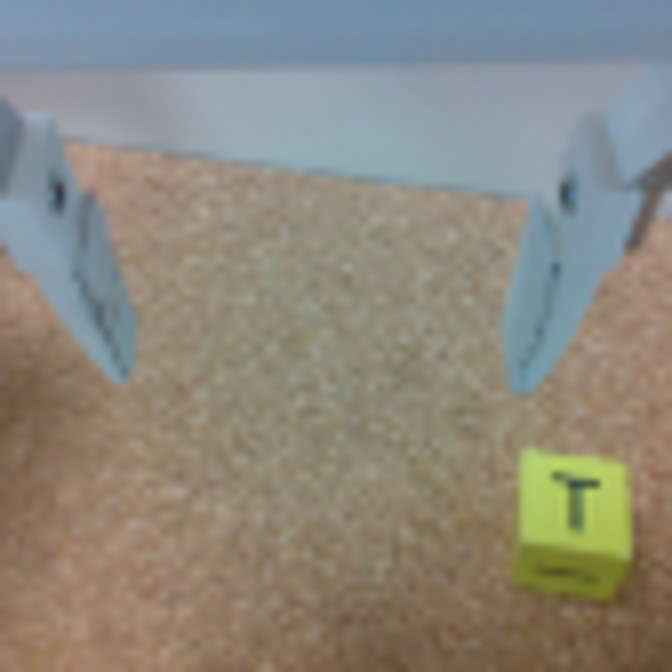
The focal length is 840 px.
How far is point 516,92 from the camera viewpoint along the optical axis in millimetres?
402

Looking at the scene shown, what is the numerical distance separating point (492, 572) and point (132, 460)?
0.472 ft

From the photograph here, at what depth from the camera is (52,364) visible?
14.20 inches

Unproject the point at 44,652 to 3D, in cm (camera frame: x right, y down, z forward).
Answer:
(-10.1, 10.6, 28.7)

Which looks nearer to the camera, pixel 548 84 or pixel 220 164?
pixel 548 84

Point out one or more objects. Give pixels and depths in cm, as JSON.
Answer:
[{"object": "yellow cube", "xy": [580, 508], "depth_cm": 28.0}]

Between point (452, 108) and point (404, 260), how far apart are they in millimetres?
79

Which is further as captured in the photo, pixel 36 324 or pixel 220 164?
pixel 220 164

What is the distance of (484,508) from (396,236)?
0.15 m

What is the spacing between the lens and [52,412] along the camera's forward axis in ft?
1.13

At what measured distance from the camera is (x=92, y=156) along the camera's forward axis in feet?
1.46

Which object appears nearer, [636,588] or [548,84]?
[636,588]

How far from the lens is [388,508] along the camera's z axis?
0.32m

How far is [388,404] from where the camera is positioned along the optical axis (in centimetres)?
34.7

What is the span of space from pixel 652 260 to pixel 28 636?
0.30 m

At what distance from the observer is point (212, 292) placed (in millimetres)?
386

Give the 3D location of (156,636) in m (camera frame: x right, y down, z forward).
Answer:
(-0.064, 0.102, 0.290)

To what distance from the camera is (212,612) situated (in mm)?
295
